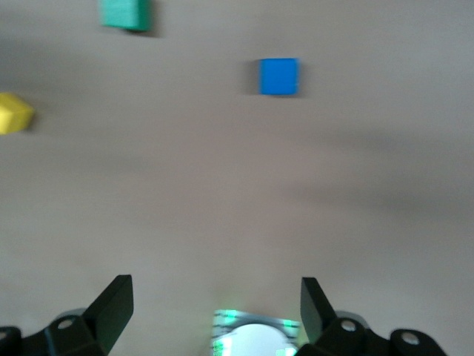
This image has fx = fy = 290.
- Looking from the camera, where would a wedge on the blue block at (278, 72) stop it from drifting sideways into the green block at (124, 14), left or right?
- Left.
- Would moving the gripper rightward in the image take it from the blue block at (278, 72) toward the green block at (124, 14)?
- No.
